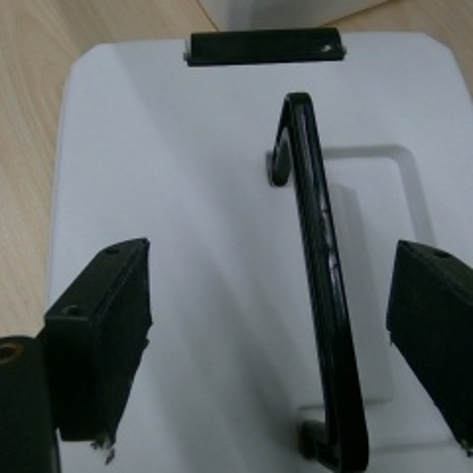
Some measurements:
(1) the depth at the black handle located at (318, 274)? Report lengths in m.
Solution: 0.110m
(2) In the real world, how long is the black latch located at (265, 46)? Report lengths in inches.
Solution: 2.7in
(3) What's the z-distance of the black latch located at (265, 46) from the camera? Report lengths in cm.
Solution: 18.8cm
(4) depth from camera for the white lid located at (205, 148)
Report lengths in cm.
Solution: 17.1cm
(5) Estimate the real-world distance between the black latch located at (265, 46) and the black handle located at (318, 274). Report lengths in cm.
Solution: 12.2cm
